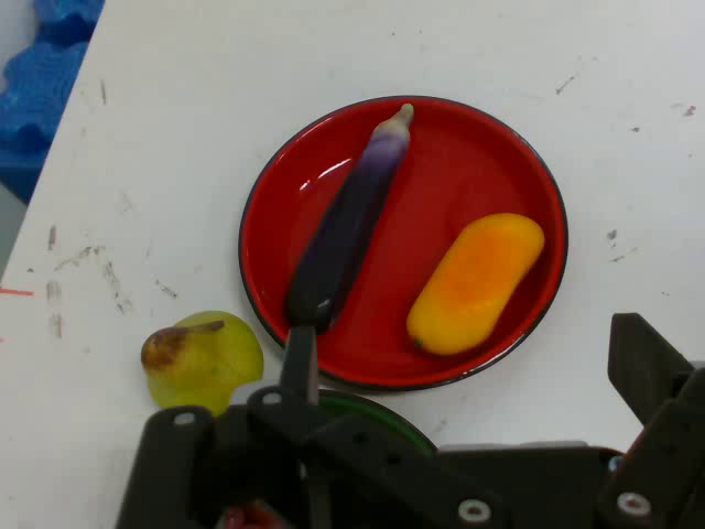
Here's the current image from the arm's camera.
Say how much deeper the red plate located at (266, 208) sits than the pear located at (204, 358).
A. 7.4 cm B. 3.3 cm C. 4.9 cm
A
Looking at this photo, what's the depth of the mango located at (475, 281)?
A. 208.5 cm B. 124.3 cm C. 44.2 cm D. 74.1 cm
C
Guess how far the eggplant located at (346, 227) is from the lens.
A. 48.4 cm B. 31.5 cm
A
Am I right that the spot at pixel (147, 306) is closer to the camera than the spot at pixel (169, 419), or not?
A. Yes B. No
B
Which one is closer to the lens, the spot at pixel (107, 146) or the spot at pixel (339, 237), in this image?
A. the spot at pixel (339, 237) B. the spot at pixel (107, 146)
A
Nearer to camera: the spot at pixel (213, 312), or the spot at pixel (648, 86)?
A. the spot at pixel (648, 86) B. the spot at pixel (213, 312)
B
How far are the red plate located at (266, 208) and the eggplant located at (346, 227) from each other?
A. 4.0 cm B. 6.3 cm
B
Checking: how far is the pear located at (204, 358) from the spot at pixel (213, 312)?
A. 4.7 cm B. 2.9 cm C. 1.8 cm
A
